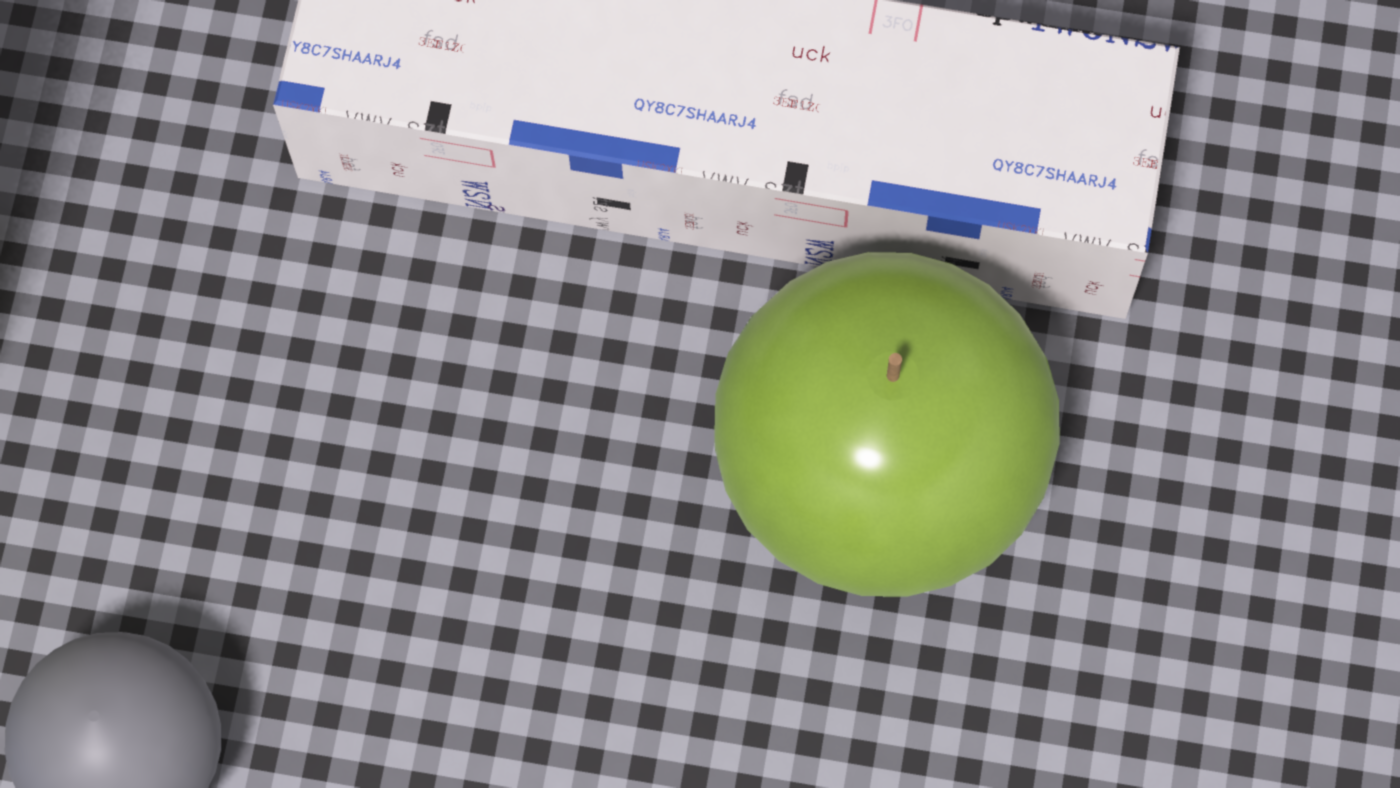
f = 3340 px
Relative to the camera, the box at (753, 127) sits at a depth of 27.0 inches.
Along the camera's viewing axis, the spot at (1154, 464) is 27.8 inches out.
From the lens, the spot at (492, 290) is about 28.4 inches away.
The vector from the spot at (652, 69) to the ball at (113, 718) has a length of 6.7 inches.
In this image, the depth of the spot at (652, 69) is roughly 27.1 inches.
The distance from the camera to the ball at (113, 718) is 25.6 inches.
